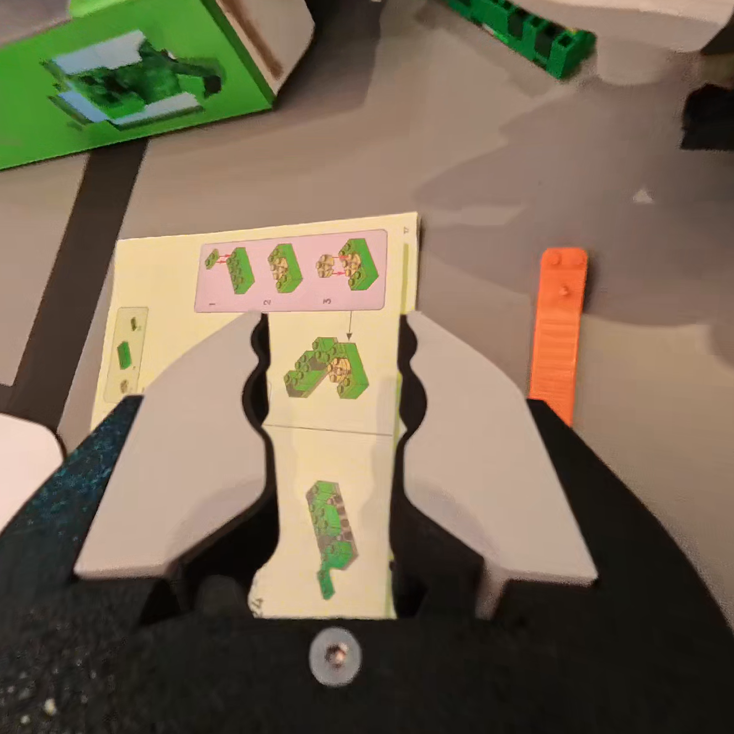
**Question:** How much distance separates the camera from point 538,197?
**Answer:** About 0.196 m from the camera.

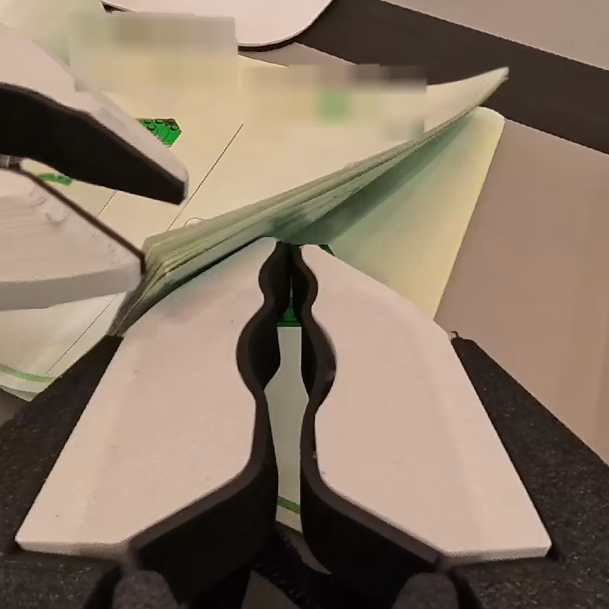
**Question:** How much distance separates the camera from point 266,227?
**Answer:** About 0.124 m from the camera.

